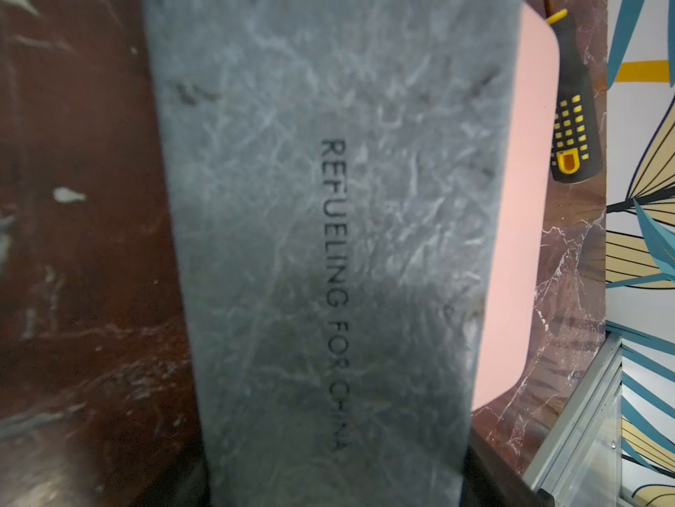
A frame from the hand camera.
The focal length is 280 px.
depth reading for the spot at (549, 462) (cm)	27.9
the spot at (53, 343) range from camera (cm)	7.1
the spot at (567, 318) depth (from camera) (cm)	26.3
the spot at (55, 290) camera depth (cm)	7.0
